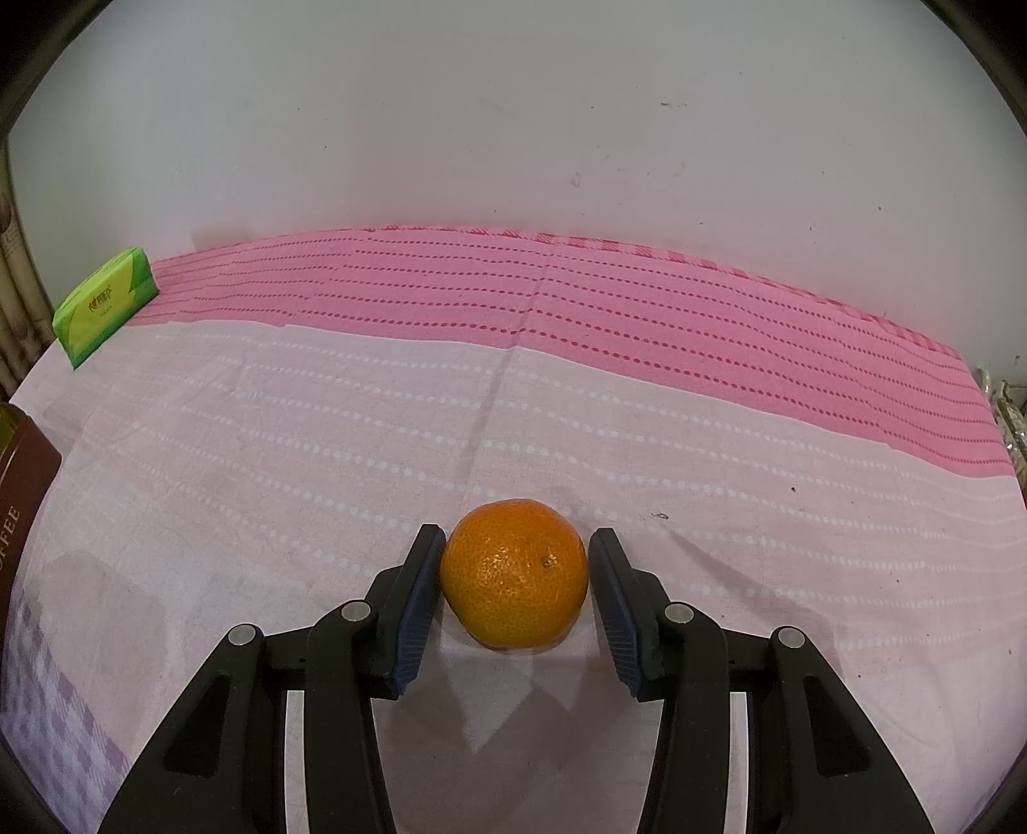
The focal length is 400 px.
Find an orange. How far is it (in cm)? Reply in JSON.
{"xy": [515, 566], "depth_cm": 9.2}
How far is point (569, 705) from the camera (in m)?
0.093
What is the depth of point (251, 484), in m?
0.136
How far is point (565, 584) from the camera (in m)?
0.093
